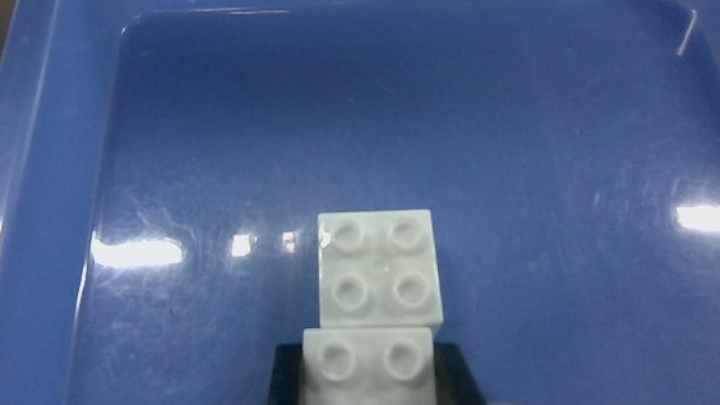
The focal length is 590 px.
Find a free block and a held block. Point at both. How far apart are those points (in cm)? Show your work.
Free block: at (378, 265), depth ≈ 16.0 cm
Held block: at (370, 399), depth ≈ 14.1 cm
Difference in the image plane ≈ 2.9 cm
Depth difference = 16.0 - 14.1 = 1.9 cm
Straight-line distance = √(difference in the image plane² + depth difference²) = √(2.9² + 1.9²) = 3.5 cm
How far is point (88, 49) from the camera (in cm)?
20.9
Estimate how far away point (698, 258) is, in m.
0.180
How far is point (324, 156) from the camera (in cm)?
19.9
